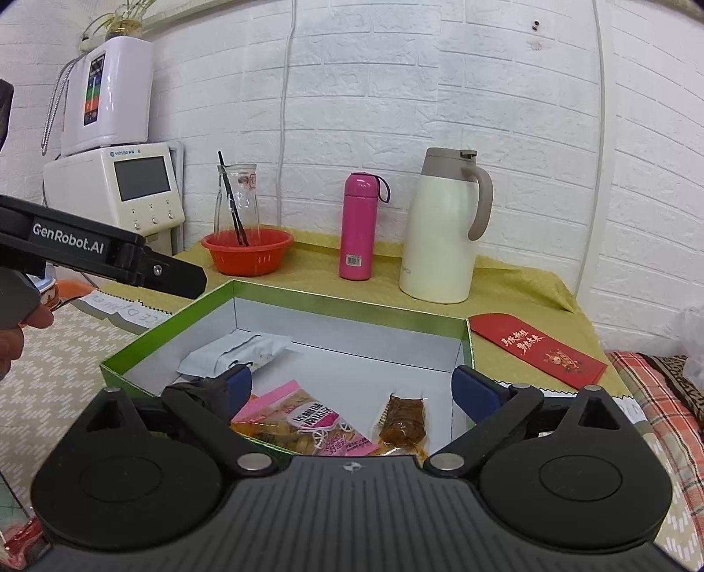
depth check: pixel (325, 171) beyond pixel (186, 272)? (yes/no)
yes
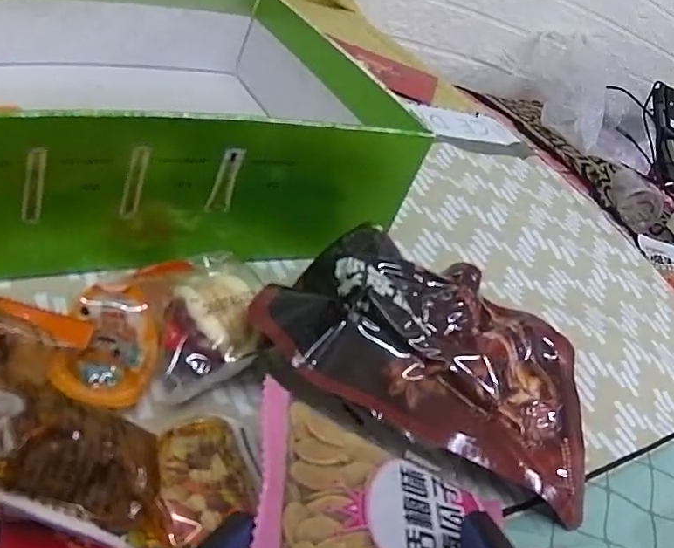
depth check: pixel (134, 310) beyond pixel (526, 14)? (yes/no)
no
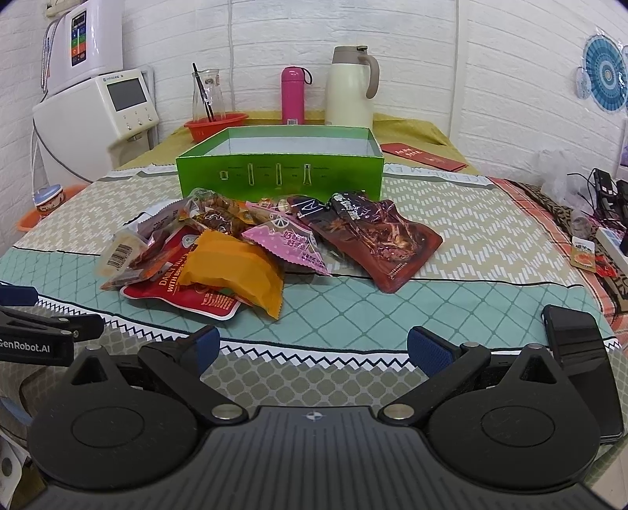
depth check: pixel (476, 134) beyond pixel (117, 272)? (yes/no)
yes
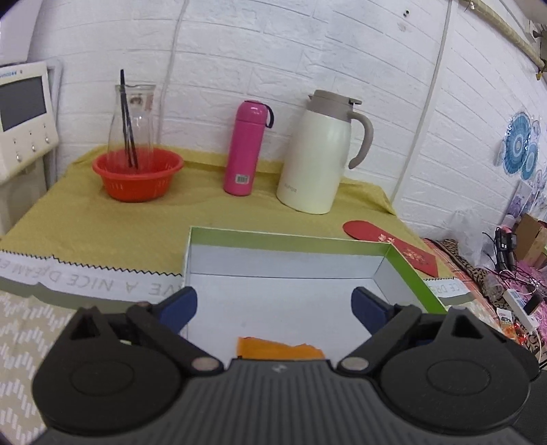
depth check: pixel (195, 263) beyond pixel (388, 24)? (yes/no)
no
